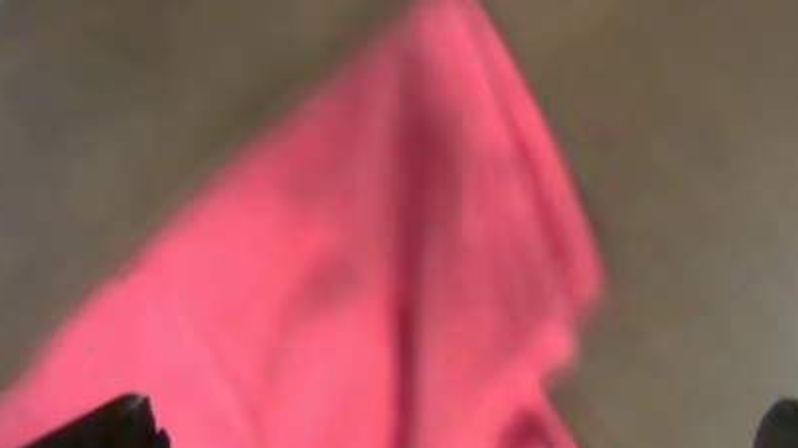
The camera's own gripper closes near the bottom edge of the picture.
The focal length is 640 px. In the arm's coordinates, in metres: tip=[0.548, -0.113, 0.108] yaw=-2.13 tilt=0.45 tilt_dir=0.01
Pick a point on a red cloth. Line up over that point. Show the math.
Red cloth: pixel (336, 318)
Where the gripper would land: (547, 288)
Error right in the image ≈ -0.072 m
Error up in the image ≈ -0.015 m
Image right, in the arm's axes = (cos(yaw), sin(yaw)) = (cos(-2.13), sin(-2.13)) = (-0.531, -0.848)
Image up, in the arm's axes = (-sin(yaw), cos(yaw)) = (0.848, -0.531)
Move = error right × image right + error up × image up = -0.072 × (-0.531, -0.848) + (-0.015) × (0.848, -0.531) = (0.026, 0.069) m
Goal = tip + move = (0.548, -0.113) + (0.026, 0.069) = (0.574, -0.044) m
Length of the move = √(0.026² + 0.069²) = 0.074 m
Already lined up (within 0.02 m)? 0.074 ≥ 0.02, so no
